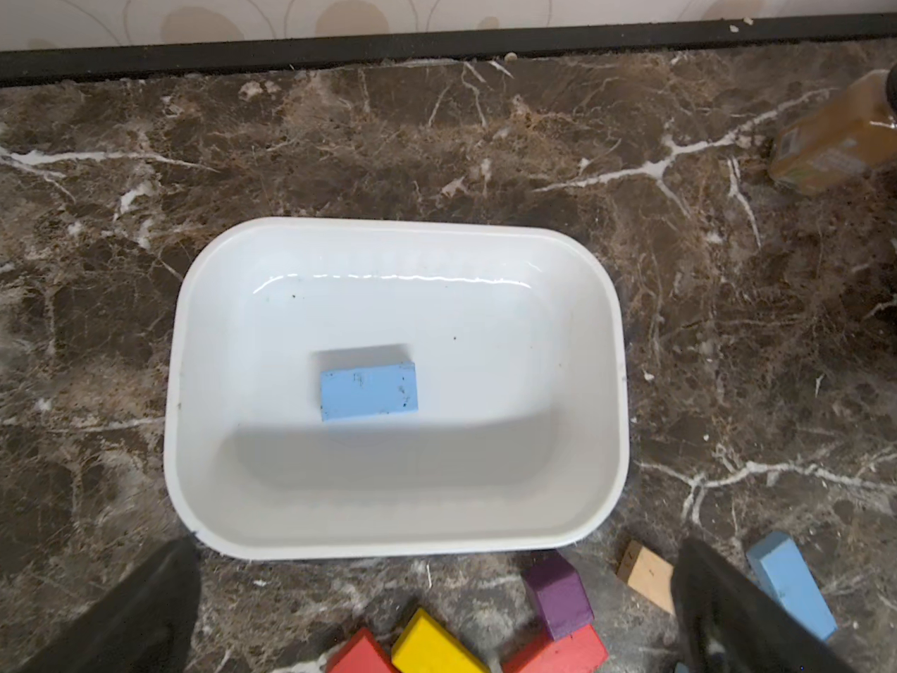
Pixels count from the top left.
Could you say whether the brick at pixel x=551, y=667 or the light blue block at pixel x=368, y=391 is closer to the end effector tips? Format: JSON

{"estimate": "light blue block"}

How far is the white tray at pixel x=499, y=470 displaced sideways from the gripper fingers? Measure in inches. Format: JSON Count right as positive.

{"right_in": 1.6}

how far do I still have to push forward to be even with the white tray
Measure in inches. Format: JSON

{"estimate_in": 6.6}

